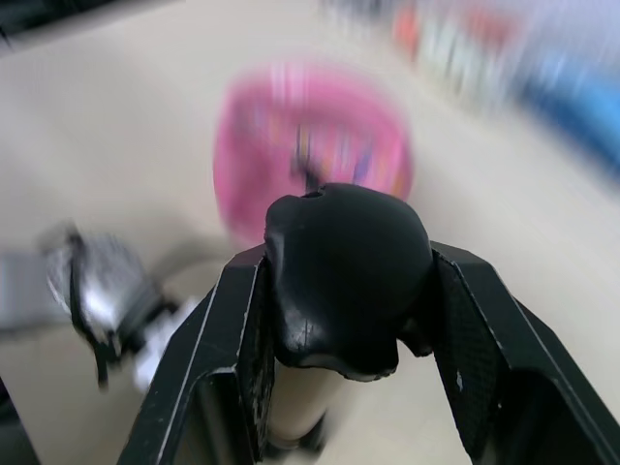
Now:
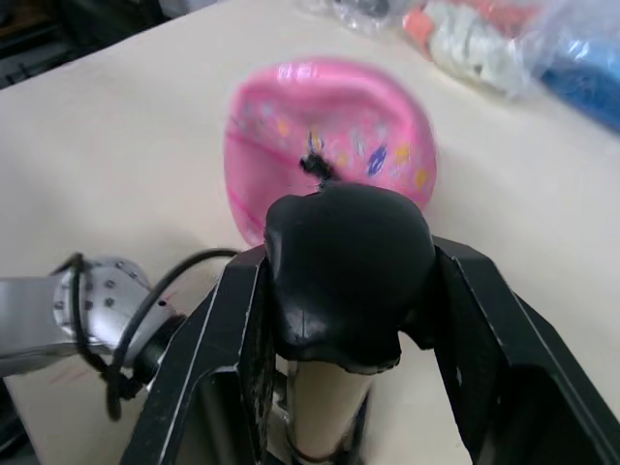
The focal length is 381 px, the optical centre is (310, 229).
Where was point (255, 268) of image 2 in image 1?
on the gripper
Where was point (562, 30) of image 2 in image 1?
[537, 53]
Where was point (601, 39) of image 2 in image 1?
[570, 65]
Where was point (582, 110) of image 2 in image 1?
[549, 129]
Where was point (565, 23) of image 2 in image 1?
[540, 47]
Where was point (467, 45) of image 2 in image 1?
[451, 58]
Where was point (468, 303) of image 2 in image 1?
on the gripper
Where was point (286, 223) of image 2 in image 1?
on the gripper
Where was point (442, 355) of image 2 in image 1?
on the gripper
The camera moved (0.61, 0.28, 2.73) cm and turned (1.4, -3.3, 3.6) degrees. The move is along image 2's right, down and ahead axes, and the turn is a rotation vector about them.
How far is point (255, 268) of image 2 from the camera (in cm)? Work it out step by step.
In image 1: it moves with the camera, so can't triangulate
Depth by eye: about 7.4 cm
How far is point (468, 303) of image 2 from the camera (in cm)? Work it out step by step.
In image 1: it moves with the camera, so can't triangulate
Depth by eye: about 6.5 cm
